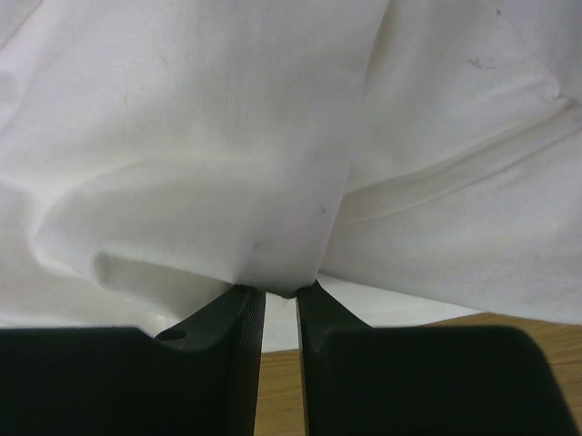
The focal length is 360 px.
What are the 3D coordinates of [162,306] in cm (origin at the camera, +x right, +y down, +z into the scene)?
(-5.1, 3.4, 13.9)

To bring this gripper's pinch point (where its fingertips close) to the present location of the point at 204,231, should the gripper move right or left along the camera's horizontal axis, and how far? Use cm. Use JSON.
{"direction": "left", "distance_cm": 2.8}

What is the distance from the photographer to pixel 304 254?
0.441 feet

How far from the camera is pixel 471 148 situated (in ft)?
0.360

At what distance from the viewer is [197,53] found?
0.102 m

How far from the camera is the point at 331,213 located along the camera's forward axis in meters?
0.129

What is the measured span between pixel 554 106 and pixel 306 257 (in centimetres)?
9.0

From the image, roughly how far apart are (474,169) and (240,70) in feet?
0.258

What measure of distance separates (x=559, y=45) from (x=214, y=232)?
119mm

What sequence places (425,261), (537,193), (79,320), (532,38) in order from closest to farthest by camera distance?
1. (532,38)
2. (537,193)
3. (425,261)
4. (79,320)

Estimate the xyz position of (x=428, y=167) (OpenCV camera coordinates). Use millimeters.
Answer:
(44, -17, 116)

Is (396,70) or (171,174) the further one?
(171,174)

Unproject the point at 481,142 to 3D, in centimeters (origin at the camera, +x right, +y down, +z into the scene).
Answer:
(5.7, -2.4, 10.8)

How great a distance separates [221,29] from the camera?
9.8cm

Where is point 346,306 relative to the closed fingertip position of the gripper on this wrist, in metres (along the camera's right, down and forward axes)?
(0.030, 0.020, 0.012)

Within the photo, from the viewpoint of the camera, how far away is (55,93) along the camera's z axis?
117 mm

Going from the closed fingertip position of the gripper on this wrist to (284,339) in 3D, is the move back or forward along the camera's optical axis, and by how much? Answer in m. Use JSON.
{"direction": "forward", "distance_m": 0.038}

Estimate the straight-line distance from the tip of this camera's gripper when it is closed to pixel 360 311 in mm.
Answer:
46

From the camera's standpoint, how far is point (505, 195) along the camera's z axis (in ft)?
0.376

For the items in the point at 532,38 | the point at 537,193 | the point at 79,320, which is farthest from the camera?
the point at 79,320

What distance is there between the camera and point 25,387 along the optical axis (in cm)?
3.1

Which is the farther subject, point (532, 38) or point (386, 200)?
point (386, 200)

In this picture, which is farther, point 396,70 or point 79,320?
point 79,320

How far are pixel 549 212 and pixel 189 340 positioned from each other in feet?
0.379

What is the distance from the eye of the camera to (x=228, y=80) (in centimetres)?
10.7

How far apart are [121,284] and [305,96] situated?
99 millimetres
